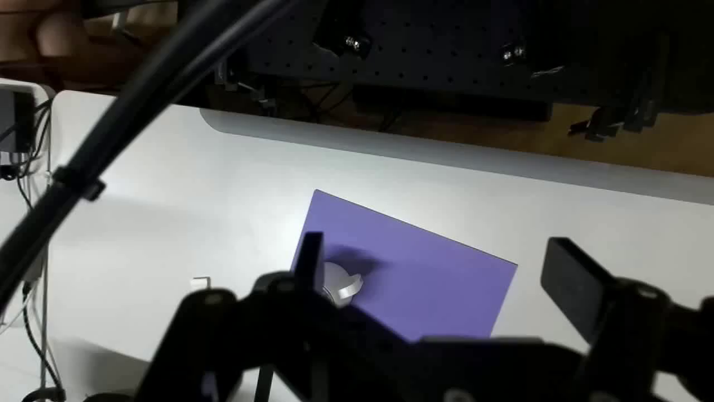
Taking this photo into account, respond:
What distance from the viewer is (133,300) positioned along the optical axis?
758mm

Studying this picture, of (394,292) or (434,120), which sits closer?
(394,292)

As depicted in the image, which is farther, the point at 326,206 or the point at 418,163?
the point at 326,206

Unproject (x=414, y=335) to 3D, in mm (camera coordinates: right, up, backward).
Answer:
(85, -205, -635)

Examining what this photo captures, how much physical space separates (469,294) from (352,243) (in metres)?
0.193

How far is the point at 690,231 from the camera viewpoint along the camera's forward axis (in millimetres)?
530

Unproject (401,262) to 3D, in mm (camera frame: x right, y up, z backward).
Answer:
(64, -90, -626)

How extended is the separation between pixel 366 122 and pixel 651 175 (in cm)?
97.7

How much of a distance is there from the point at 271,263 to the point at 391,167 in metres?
0.256

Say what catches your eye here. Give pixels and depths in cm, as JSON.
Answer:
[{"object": "mug", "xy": [334, 273], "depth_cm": 61.7}]

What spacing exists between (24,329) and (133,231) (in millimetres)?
354

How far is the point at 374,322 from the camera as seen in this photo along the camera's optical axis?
0.306ft

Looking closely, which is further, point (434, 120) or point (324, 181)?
point (434, 120)

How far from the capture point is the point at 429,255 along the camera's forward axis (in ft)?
2.013

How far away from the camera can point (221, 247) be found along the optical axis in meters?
0.699

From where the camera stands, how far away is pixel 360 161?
622 mm

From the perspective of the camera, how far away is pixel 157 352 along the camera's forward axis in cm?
8.8

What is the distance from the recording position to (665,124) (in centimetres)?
128.3
